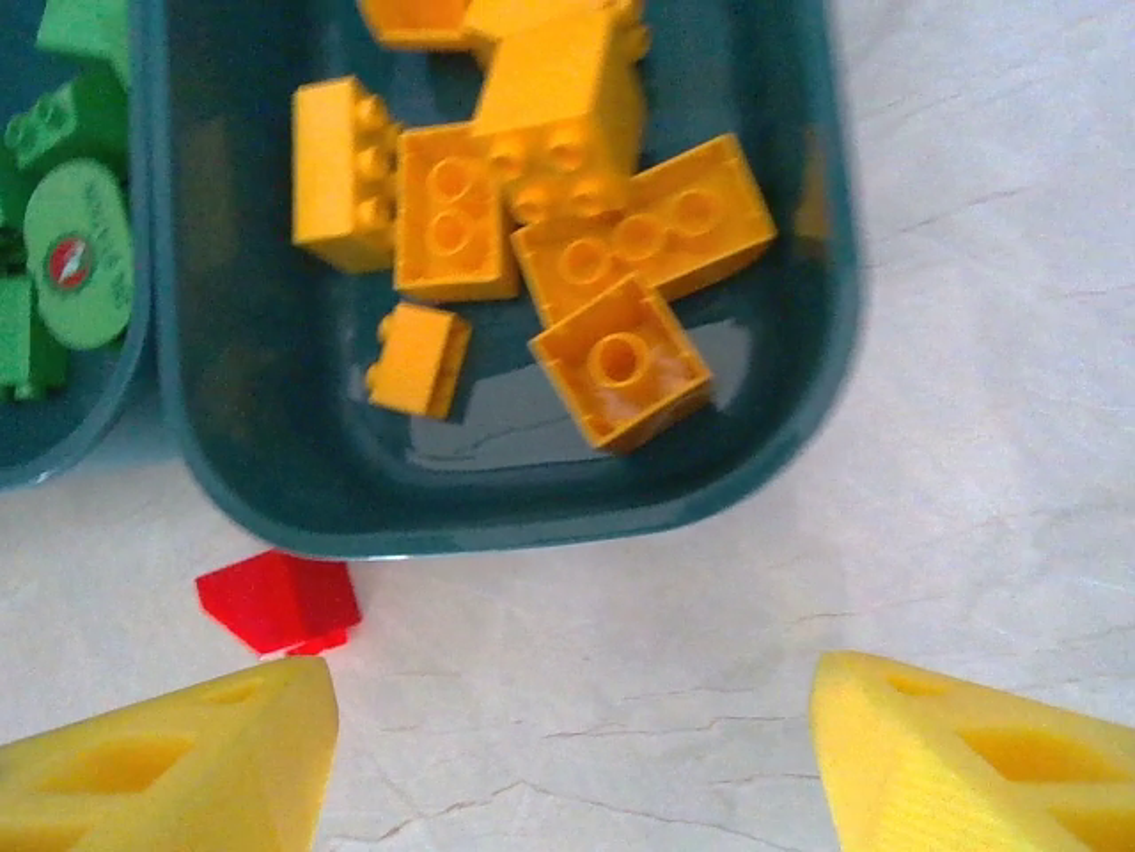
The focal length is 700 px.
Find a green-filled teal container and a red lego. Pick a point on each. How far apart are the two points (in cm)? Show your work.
Green-filled teal container: at (71, 446), depth: about 17.6 cm
Red lego: at (281, 602), depth: about 19.7 cm
Gap across the image: about 6.4 cm
Depth gap = 19.7 - 17.6 = 2.1 cm
Distance = sqrt(gap across the image^2 + depth gap^2) = sqrt(6.4^2 + 2.1^2) = 6.7 cm
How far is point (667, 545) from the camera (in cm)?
20.3
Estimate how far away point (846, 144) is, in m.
0.137
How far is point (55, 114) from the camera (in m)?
0.223
